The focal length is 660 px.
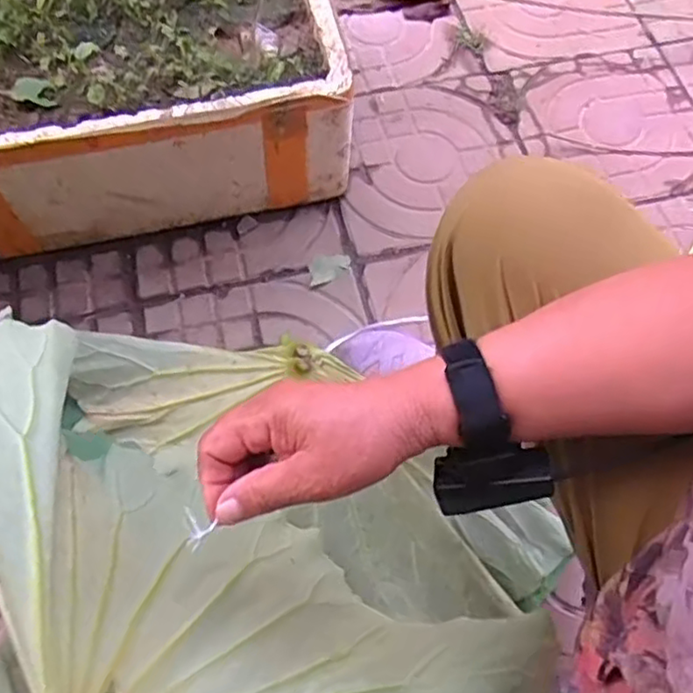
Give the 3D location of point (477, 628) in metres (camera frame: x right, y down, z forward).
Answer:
(0.111, 0.239, 0.572)

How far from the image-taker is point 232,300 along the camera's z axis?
37.17 inches

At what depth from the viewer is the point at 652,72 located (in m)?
1.258

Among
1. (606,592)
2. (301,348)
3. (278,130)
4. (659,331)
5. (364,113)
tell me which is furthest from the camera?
(364,113)

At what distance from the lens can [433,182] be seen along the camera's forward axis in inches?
41.84

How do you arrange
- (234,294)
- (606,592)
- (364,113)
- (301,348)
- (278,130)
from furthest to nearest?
(364,113)
(234,294)
(278,130)
(301,348)
(606,592)

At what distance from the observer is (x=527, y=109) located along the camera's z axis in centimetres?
115.7

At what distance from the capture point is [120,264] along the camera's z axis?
38.28 inches

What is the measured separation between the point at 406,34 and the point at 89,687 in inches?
47.65

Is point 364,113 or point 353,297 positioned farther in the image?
point 364,113

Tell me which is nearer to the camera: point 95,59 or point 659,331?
point 659,331

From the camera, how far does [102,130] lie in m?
0.770

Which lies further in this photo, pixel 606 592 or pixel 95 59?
pixel 95 59

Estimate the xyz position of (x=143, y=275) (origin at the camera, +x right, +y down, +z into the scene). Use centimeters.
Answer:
(-29.6, -10.4, 95.8)

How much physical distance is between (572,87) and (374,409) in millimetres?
1063

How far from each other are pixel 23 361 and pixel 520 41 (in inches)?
45.21

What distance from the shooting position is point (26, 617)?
0.361 metres

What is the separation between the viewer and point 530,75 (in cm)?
123.1

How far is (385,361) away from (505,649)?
394mm

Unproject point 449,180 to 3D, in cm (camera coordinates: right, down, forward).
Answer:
(16.6, -26.9, 106.4)

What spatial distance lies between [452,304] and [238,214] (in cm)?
59.4

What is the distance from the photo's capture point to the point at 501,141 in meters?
1.127

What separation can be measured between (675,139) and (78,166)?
97.6cm
